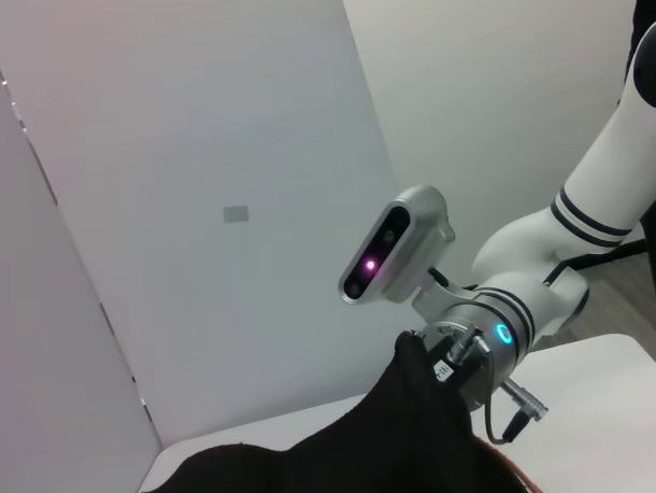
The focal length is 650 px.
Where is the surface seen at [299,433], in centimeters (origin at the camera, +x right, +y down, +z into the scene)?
(-3.4, 22.2, 78.2)

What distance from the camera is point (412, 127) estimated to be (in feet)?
7.590

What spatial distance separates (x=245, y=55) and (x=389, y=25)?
1582mm

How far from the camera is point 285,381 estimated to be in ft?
2.787

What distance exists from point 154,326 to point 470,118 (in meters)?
1.721

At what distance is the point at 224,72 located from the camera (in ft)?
2.510

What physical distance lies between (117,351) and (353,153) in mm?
389

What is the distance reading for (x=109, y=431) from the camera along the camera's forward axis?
76.1cm

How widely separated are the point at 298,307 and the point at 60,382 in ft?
0.939

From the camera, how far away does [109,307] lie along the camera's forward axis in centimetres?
83.1

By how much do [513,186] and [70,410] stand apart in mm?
1965

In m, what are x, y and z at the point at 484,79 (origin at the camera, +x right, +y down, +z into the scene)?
(0.535, -0.574, 2.263)

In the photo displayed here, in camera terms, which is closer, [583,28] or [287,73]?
[287,73]

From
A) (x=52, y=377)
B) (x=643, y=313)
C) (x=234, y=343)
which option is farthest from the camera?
(x=643, y=313)

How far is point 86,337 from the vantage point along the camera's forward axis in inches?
30.57

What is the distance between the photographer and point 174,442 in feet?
2.842

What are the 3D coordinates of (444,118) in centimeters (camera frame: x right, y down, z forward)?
(40.8, -44.7, 230.2)

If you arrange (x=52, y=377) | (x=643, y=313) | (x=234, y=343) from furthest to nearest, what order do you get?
(x=643, y=313) → (x=234, y=343) → (x=52, y=377)

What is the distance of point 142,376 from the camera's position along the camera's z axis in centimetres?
85.0

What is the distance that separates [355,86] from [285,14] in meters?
0.113

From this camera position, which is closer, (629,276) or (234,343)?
(234,343)

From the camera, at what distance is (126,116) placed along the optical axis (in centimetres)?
77.9
